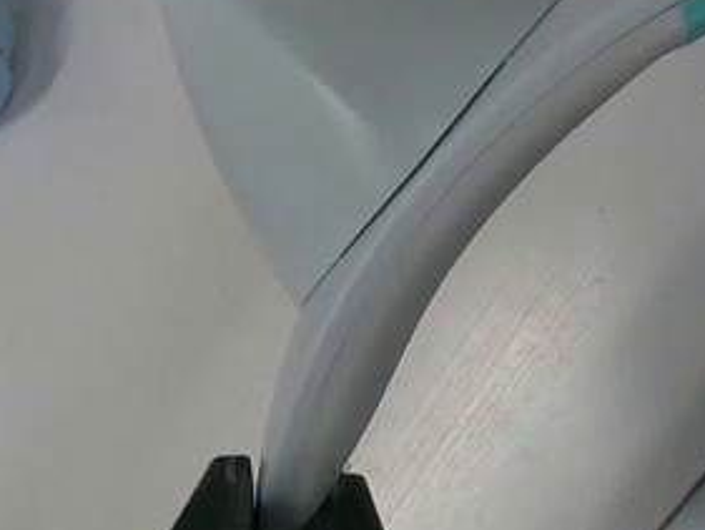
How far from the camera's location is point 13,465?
0.432m

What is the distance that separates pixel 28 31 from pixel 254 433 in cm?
19.9

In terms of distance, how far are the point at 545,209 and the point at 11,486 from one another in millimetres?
263

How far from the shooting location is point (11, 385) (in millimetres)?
433

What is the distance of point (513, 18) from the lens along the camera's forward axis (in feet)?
0.390

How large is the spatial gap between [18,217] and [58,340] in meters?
0.057

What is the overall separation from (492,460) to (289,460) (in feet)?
0.833

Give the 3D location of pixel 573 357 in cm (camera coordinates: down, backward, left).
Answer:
(3.4, -35.4, -7.9)

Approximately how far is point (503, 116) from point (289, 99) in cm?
2.6

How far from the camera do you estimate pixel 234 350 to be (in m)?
0.398

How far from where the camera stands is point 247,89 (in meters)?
0.124

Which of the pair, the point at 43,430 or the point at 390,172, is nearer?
the point at 390,172

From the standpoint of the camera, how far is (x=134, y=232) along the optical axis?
1.358 ft

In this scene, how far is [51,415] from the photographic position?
426 mm

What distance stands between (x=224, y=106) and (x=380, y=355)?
0.123 ft

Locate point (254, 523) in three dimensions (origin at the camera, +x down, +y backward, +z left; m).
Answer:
(0.031, -0.114, 0.012)

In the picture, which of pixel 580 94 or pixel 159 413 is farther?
pixel 159 413

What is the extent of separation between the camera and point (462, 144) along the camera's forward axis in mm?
114

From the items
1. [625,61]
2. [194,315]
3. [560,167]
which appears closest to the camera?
[625,61]

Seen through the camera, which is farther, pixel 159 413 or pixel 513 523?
pixel 159 413

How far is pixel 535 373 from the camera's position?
35.9 centimetres

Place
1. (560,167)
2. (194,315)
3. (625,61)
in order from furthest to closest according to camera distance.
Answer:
1. (194,315)
2. (560,167)
3. (625,61)

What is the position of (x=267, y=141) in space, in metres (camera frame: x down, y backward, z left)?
(-0.015, -0.125, 0.011)
